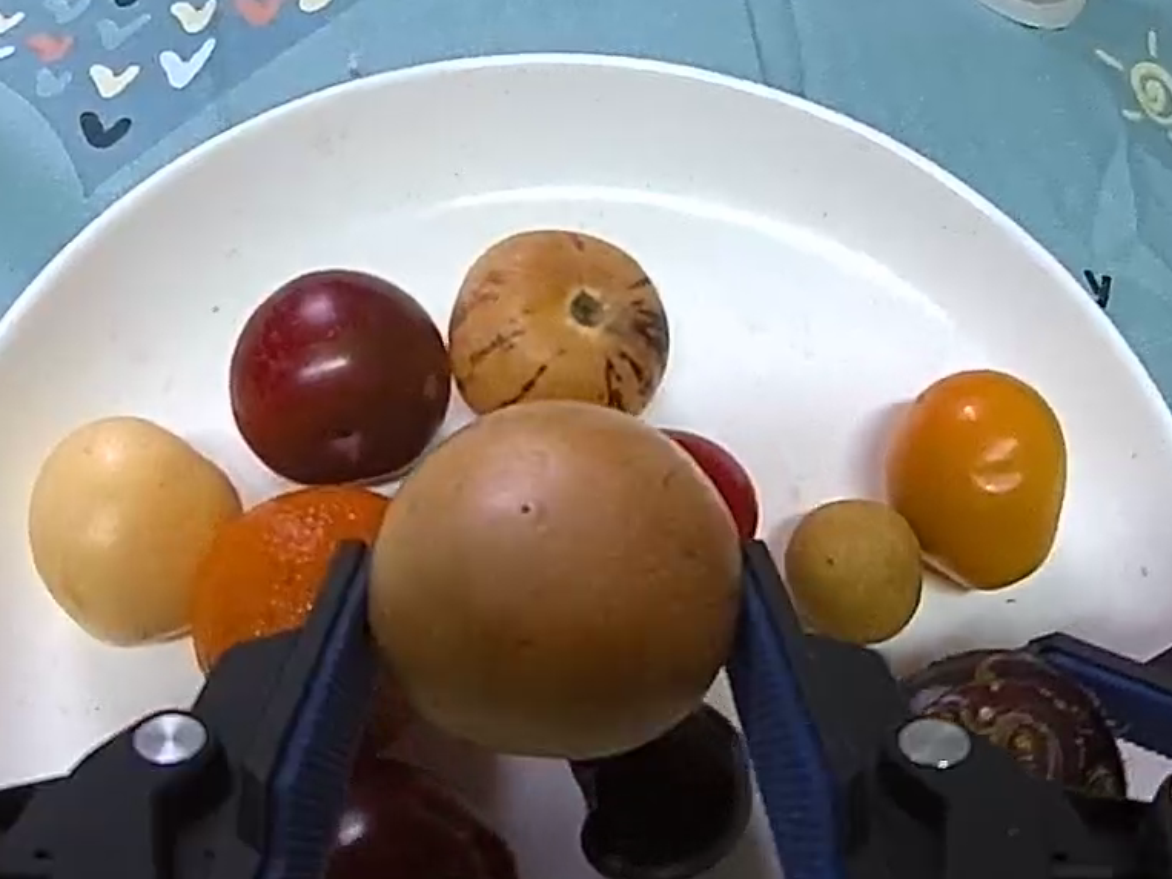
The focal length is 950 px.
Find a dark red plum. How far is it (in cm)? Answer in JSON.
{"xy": [335, 372], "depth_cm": 15.6}
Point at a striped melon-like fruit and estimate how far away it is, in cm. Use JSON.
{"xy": [559, 321], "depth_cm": 16.6}
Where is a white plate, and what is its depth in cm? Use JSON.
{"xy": [856, 177], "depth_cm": 20.4}
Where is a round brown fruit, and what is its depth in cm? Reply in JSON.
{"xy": [555, 575], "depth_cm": 9.7}
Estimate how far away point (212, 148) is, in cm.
18.6
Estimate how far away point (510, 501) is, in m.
0.102
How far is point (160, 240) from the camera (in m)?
0.179
